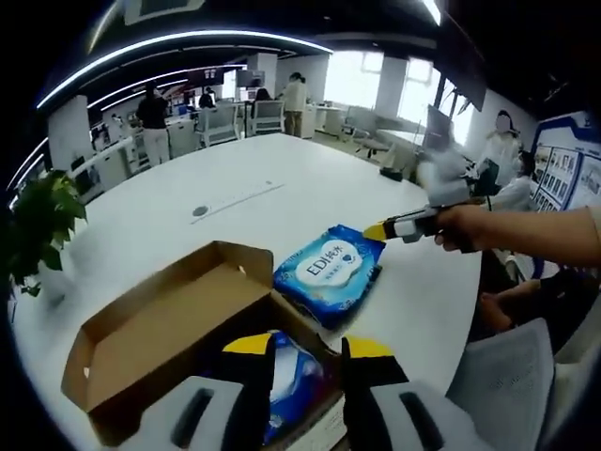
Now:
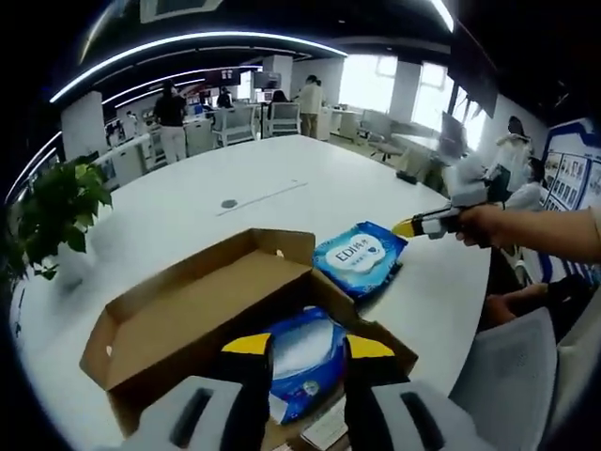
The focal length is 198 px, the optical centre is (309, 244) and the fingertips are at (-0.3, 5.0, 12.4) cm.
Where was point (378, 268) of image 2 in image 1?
[356, 278]
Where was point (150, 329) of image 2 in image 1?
[123, 350]
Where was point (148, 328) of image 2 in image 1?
[122, 349]
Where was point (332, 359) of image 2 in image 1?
[294, 392]
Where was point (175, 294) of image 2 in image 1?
[144, 313]
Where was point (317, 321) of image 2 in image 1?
[281, 349]
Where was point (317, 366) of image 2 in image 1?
[277, 401]
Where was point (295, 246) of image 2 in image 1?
[255, 264]
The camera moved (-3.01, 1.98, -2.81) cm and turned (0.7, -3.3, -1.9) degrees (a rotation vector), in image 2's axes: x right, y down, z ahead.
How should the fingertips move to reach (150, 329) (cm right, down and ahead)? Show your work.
Same point in image 1: (123, 350)
Lens distortion: too large to triangulate
Estimated depth ≈ 16.8 cm
Right of the camera ≈ -19.6 cm
Down from the camera ≈ 10.4 cm
Offset = (right, down, depth) − fingertips = (-19.6, 10.4, 16.8) − (-0.3, 5.0, 12.4) = (-19.3, 5.4, 4.4) cm
If I closed now, would that point be between the fingertips? no
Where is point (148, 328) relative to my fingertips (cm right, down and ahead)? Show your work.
Same point in image 1: (122, 349)
Lens distortion: too large to triangulate
Estimated depth ≈ 17.1 cm
Right of the camera ≈ -20.3 cm
Down from the camera ≈ 10.5 cm
Offset = (right, down, depth) − fingertips = (-20.3, 10.5, 17.1) − (-0.3, 5.0, 12.4) = (-20.0, 5.5, 4.7) cm
If I closed now, would that point be between the fingertips? no
